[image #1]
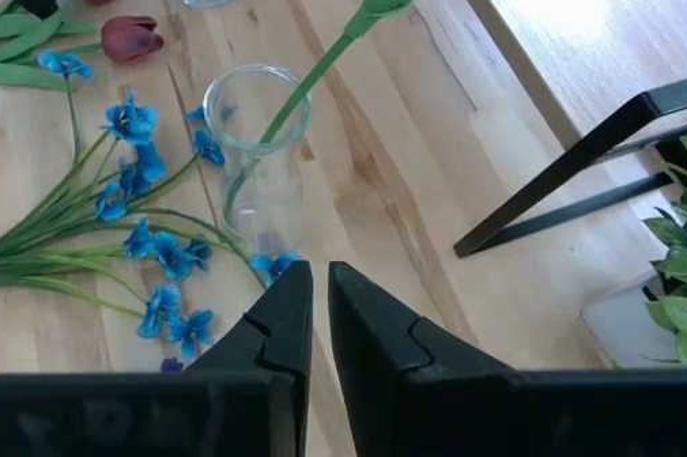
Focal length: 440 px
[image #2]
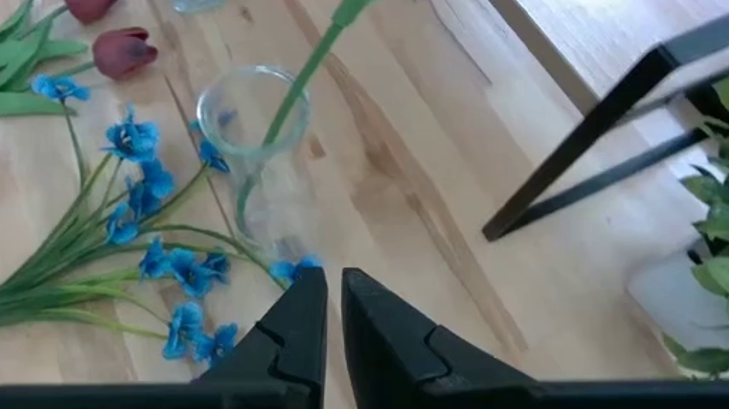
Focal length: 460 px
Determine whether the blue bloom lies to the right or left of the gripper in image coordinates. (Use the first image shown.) left
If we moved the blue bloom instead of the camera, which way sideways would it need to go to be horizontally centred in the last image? right
